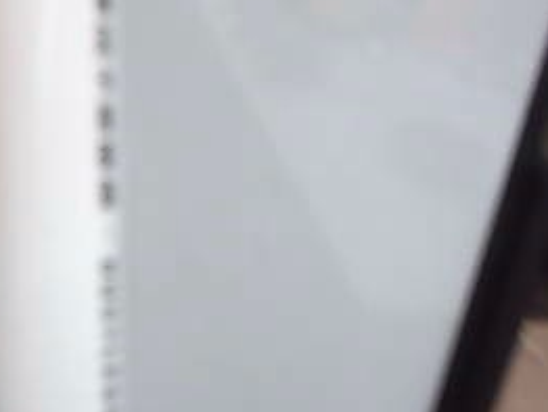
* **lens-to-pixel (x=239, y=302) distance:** 604 millimeters
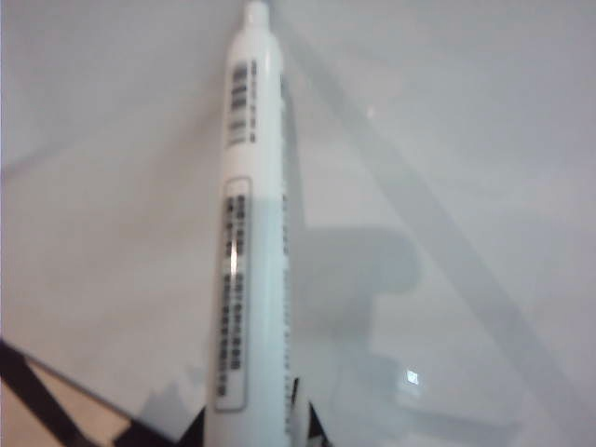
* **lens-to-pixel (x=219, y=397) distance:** 82 millimeters
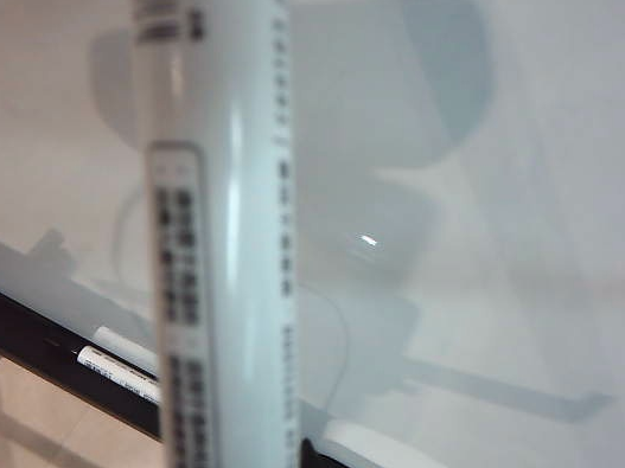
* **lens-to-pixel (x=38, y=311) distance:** 444 millimeters
